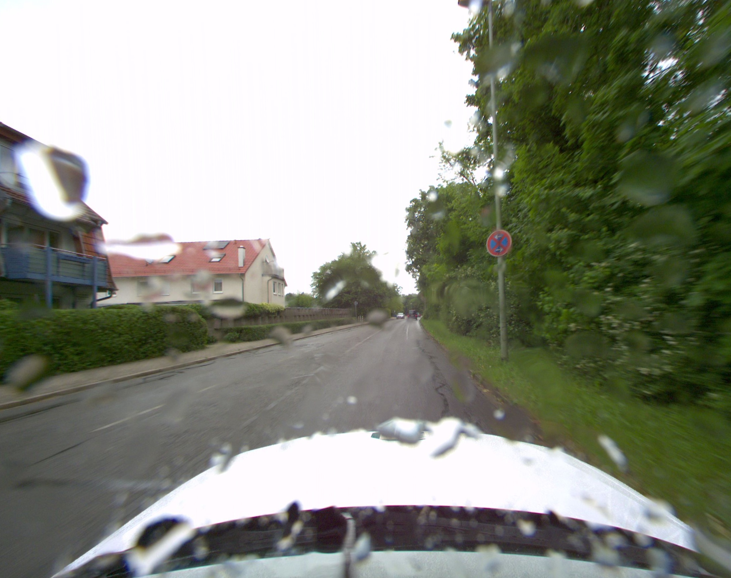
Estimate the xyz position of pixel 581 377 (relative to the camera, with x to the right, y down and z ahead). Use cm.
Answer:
(348, 140, 485)

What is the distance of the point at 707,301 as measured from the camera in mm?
3047

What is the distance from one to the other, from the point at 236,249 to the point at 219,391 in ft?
105

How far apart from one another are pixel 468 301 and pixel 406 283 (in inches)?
1319

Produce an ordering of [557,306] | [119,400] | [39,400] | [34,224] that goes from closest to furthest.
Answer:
1. [557,306]
2. [119,400]
3. [39,400]
4. [34,224]

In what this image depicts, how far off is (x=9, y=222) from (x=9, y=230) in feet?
1.01

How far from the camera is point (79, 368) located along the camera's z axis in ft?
33.5

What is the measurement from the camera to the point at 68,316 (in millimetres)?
10365

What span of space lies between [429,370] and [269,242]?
33307mm

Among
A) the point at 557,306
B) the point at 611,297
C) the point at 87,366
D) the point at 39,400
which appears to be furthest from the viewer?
the point at 87,366

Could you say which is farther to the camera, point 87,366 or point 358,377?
point 87,366

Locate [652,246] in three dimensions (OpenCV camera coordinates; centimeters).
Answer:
(357, -53, 375)

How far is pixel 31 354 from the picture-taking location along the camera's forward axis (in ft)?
30.2

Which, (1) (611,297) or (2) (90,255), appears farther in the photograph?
(2) (90,255)

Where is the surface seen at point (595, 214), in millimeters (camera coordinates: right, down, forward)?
(3869, -1225, 5188)

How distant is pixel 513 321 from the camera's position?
908cm

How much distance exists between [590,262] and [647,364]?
1681 millimetres

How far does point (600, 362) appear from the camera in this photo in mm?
4470

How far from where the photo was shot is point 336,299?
58078 mm

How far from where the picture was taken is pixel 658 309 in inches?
144

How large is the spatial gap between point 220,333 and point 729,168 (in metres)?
20.6

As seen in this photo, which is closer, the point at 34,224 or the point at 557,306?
the point at 557,306

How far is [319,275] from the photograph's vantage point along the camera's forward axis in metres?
60.5
